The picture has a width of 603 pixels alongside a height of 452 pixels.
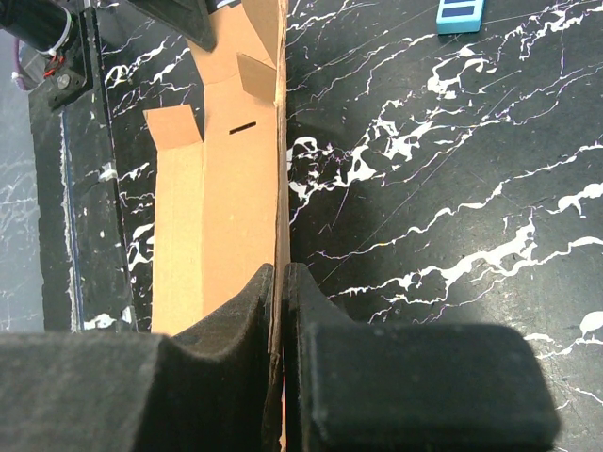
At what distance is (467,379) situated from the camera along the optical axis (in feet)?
0.103

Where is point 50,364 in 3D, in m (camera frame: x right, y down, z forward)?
(-0.022, 0.012, 0.032)

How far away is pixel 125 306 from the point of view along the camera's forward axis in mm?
352

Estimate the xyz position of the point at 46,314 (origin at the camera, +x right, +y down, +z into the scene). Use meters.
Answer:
(-0.274, 0.091, 0.393)

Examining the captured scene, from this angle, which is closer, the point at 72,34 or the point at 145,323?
the point at 145,323

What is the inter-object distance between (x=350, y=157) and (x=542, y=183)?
5.07 inches

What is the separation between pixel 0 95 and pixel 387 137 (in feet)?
1.856

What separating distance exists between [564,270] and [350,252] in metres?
0.133

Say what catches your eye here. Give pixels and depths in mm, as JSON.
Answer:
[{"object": "box", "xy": [227, 188], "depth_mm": 322}]

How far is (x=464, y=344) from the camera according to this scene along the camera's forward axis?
0.034m

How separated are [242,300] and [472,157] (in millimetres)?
210

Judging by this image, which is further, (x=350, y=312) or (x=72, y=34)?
(x=72, y=34)

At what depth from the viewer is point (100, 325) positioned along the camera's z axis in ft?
1.182

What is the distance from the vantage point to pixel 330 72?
308mm

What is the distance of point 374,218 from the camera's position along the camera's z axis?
269 mm

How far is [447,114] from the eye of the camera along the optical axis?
263mm

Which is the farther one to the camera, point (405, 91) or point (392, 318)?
point (405, 91)

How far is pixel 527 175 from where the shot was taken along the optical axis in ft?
0.770
